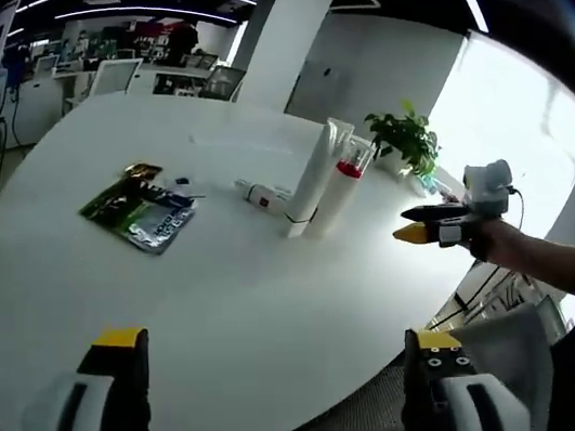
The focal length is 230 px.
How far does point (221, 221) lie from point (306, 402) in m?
0.259

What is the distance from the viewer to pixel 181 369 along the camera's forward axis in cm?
14.9

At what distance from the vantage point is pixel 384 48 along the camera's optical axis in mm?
2215

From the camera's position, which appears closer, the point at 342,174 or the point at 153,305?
the point at 153,305

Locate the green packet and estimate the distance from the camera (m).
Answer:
(140, 213), 0.266 m

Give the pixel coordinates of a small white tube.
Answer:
(262, 195)

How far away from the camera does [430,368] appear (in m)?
0.062

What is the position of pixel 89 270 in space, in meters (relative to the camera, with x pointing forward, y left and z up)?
(0.176, 0.219, -0.057)

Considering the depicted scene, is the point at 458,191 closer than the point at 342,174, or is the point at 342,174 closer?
the point at 342,174

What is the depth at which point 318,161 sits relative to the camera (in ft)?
0.910

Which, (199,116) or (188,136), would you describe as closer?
(188,136)

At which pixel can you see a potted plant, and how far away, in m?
(405, 143), 0.878 m

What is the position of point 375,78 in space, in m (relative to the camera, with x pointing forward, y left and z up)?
(2.432, -1.148, 1.795)

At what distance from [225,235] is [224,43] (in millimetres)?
4724

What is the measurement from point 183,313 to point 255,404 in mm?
112

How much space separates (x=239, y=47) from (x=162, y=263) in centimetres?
331.1

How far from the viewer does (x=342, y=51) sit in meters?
2.696

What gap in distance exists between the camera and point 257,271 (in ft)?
0.901

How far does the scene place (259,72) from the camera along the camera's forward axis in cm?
249.7

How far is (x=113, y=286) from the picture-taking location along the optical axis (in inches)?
7.03

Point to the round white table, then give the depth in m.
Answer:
(253, 295), 0.245 m
